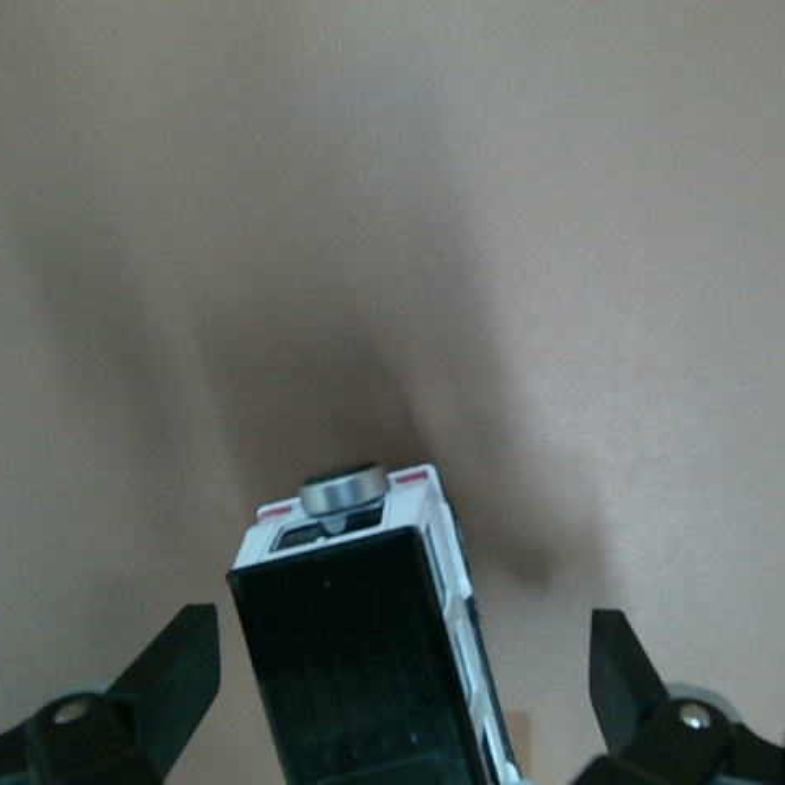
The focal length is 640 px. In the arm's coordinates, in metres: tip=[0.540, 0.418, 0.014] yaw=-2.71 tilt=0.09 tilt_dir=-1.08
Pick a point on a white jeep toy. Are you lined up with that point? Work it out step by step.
White jeep toy: at (362, 646)
Where the gripper would land: (410, 625)
Offset right in the picture ~ -0.007 m
Offset up in the picture ~ 0.010 m (measured in the arm's xy plane; from this camera angle, the point appears below the landing spot)
Picture right, in the arm's axes = (cos(yaw), sin(yaw)) = (cos(-2.71), sin(-2.71)) = (-0.908, -0.418)
Picture up, in the arm's axes = (-sin(yaw), cos(yaw)) = (0.418, -0.908)
Move = offset right * picture right + offset up * picture up = -0.007 * (-0.908, -0.418) + 0.010 * (0.418, -0.908) = (0.011, -0.006) m
New position = tip + move = (0.540, 0.418) + (0.011, -0.006) = (0.551, 0.412) m
Length of the move = sqrt(0.011**2 + (-0.006)**2) = 0.013 m
Lined up (within 0.02 m)? 0.013 < 0.02, so yes
